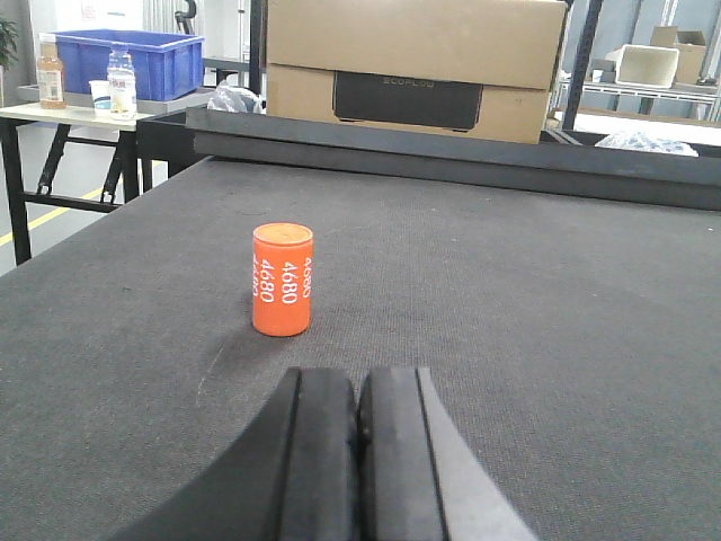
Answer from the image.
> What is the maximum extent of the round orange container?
around 8.9 cm
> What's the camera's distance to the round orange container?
around 41.3 cm
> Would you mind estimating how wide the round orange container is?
around 4.4 cm
